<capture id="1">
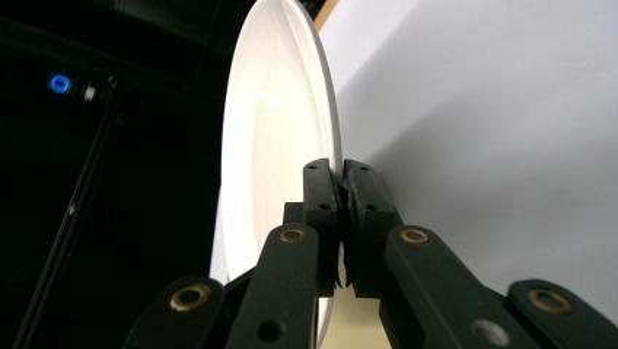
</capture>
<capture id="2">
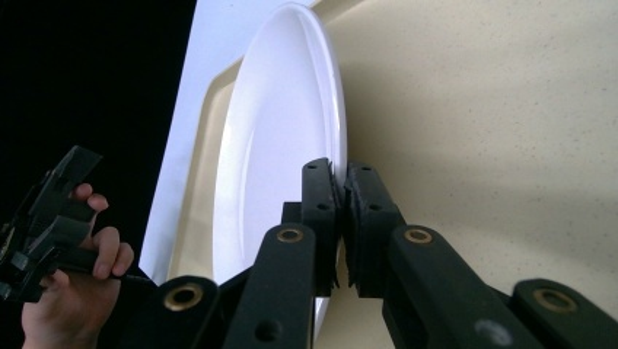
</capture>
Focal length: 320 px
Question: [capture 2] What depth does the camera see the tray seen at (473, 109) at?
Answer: 116 millimetres

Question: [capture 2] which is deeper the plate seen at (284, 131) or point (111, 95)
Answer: point (111, 95)

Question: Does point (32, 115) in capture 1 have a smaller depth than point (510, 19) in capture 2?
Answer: no

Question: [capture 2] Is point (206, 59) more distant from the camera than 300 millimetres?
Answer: yes

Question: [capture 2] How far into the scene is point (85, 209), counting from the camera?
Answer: 308 millimetres

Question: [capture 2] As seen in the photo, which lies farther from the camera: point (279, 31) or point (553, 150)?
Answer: point (279, 31)

